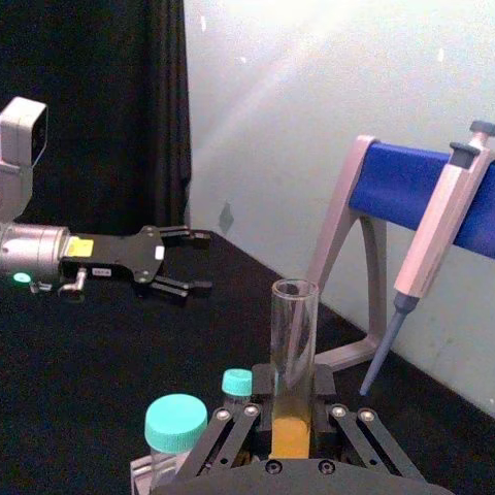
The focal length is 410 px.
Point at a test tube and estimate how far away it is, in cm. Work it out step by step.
Position in the image: (294, 303)
Edge pixels: (271, 367), (312, 370)
Size in pixels = √((312 − 271)² + (370 − 367)²) = 41 px
Physical size ≈ 1.4 cm
Distance = focal length × physical size / size in pixels = 410 × 1.4 / 41 = 14.0 cm
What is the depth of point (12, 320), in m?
0.512
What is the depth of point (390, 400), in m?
0.442
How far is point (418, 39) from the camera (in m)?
0.452
